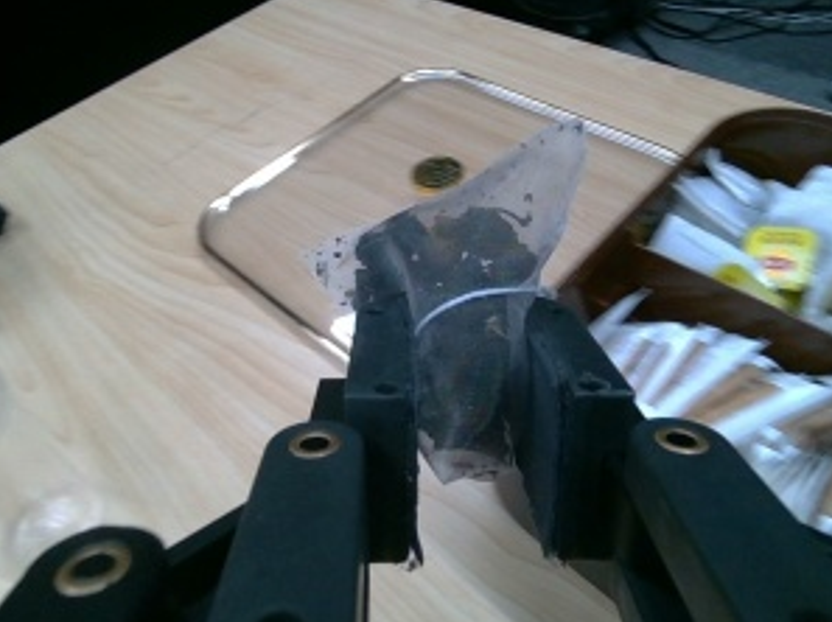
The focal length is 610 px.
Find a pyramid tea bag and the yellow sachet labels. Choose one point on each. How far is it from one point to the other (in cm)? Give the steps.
Pyramid tea bag: pixel (463, 292), depth ≈ 10.1 cm
Yellow sachet labels: pixel (782, 253), depth ≈ 27.8 cm
Offset in the image plane ≈ 16.5 cm
Depth offset = 27.8 - 10.1 = 17.7 cm
Straight-line distance = √(offset in the image plane² + depth offset²) = √(16.5² + 17.7²) = 24.2 cm
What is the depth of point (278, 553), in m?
0.054
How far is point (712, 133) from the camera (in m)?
0.315
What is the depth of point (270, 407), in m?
0.311
